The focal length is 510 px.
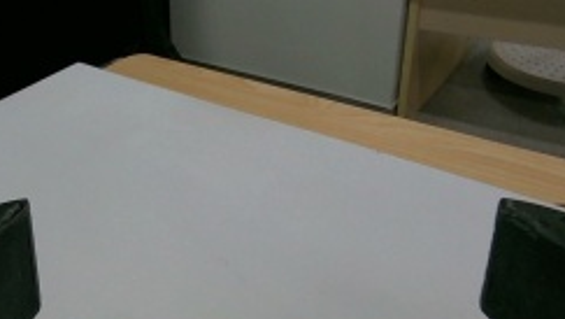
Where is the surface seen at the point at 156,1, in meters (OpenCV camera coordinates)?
(-0.386, -0.483, 1.533)

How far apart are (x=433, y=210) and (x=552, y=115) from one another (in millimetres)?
1524

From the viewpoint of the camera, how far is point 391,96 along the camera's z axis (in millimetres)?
1600

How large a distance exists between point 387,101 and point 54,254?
138.1 centimetres

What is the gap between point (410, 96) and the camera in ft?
5.321

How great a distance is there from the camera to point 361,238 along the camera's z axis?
35.3 centimetres

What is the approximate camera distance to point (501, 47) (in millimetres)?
1875

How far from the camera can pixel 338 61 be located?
1.613 metres

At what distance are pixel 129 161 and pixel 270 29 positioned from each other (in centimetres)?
130.1

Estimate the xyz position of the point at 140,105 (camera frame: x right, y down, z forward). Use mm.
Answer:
(-150, -57, 523)

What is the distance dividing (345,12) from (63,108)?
1.149 m

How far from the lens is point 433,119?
170.4 cm

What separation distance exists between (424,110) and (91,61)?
3.500ft

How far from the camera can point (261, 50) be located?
1715mm

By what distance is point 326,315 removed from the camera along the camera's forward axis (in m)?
0.297

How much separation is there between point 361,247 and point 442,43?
5.040 ft

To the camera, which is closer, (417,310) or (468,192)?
(417,310)

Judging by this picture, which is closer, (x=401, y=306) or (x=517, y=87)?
(x=401, y=306)

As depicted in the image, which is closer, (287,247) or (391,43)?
(287,247)

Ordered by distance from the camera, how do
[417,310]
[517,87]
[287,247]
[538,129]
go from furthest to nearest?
1. [517,87]
2. [538,129]
3. [287,247]
4. [417,310]

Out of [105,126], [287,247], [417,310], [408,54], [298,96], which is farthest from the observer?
[408,54]

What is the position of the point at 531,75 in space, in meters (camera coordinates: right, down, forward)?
(0.777, -0.262, 1.727)

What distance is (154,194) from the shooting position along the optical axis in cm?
39.7
